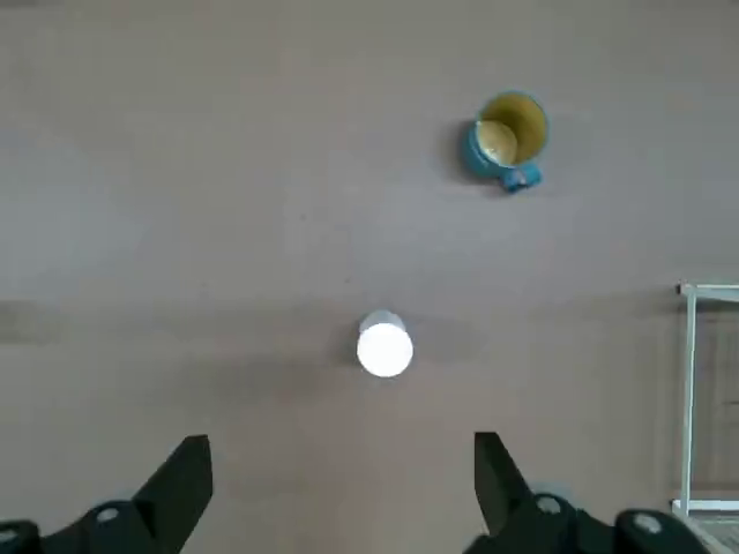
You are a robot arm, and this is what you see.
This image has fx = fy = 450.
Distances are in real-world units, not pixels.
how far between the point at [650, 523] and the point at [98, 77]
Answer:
70.3 centimetres
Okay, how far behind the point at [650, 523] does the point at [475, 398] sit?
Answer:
50.7 centimetres
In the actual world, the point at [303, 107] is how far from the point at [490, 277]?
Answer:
32.7 centimetres
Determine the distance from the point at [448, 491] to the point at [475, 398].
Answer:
13.2 centimetres
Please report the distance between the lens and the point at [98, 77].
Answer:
57.2 centimetres
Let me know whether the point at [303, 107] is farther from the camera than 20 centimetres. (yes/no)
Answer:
yes
